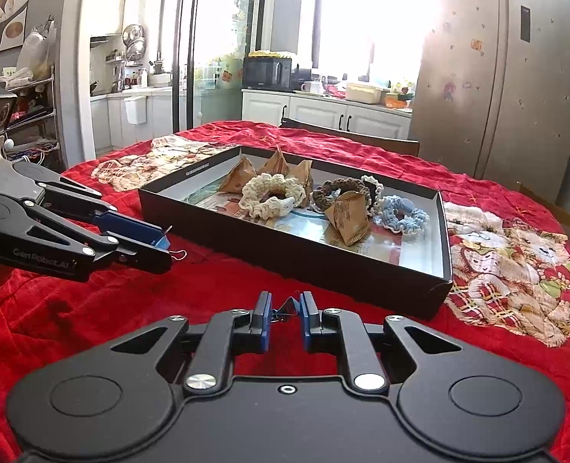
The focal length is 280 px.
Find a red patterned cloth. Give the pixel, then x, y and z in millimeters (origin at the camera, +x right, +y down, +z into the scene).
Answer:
[211,282], at (-61, 43, 229)

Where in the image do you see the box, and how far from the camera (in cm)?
(288, 256), 23.4 cm

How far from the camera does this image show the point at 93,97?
279.0cm

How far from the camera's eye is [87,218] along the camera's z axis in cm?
18.4

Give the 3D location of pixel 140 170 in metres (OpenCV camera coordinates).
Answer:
(-0.250, -0.106, 0.444)

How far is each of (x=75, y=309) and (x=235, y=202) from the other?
0.732ft

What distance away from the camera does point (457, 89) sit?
3.522ft

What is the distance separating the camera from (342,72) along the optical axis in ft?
6.853

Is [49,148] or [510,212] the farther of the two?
[49,148]

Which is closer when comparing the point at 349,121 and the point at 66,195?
the point at 66,195

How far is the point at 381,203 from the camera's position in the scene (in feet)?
1.064

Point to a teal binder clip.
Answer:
[288, 306]

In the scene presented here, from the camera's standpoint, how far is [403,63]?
178.5cm

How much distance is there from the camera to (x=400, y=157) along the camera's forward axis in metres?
0.617

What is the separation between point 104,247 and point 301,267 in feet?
0.493

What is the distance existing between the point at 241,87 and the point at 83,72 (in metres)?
1.445

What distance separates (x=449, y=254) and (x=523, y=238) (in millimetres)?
251

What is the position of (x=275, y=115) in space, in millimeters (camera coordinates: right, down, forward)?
(-74, -882, 2061)

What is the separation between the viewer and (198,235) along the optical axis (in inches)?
10.68
